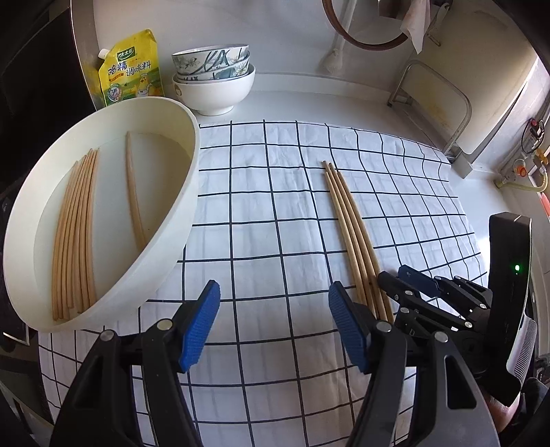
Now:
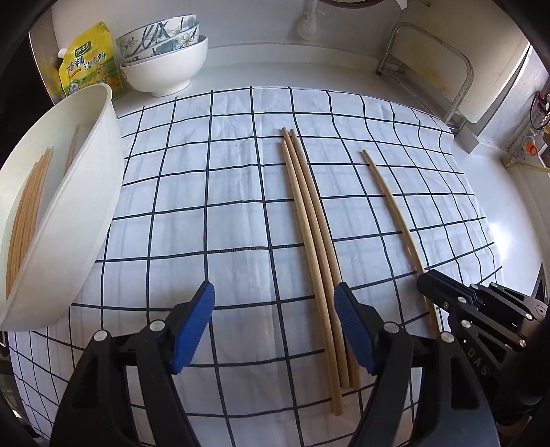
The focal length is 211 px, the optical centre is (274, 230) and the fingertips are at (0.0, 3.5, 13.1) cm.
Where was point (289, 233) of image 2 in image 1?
[337, 243]
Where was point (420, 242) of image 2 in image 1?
[422, 251]
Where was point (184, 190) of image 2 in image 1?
[256, 207]
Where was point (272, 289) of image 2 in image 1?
[329, 282]
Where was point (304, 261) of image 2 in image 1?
[347, 263]
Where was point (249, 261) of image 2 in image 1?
[314, 262]
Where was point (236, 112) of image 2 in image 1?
[286, 143]
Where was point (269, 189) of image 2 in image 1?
[320, 211]
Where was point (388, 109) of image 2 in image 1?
[400, 145]
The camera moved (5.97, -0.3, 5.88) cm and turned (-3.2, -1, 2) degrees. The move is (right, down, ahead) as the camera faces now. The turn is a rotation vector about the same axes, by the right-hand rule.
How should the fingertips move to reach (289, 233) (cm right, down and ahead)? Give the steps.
Same point in image 1: (337, 243)
Lens distortion: small
With the camera's turn undone = (337, 243) rotated by (3.2, 1, -2) degrees = (341, 229)
Disparity in x = 341 - 289 = 52 px
Pixels from centre = 341 - 274 = 67 px
Depth = (focal length * move right - pixels from centre * move ahead) / disparity = (211 * 5.97 - 67 * 5.88) / 52 = (1259.67 - 393.96) / 52 = 865.71 / 52 = 16.6 cm
Right of the camera = (x - centre x) * depth / focal length = (289 - 274) * 16.6 / 211 = 1.2 cm
Down from the camera = (y - centre y) * depth / focal length = (233 - 230) * 16.6 / 211 = 0.2 cm
From the fingertips = (right, down, depth) - fingertips = (1.2, 0.2, 16.6) - (0.0, 3.5, 13.1) = (1.2, -3.3, 3.5) cm
If I closed now, would that point be between the fingertips? no
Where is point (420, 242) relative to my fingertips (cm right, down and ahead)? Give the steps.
Same point in image 1: (422, 251)
Lens distortion: too large to triangulate
Depth by eye: about 16.5 cm
Right of the camera: about 13.8 cm
Down from the camera: about 1.2 cm
From the fingertips = (right, down, depth) - fingertips = (13.8, 1.2, 16.5) - (0.0, 3.5, 13.1) = (13.8, -2.3, 3.4) cm
If I closed now, would that point be between the fingertips? no
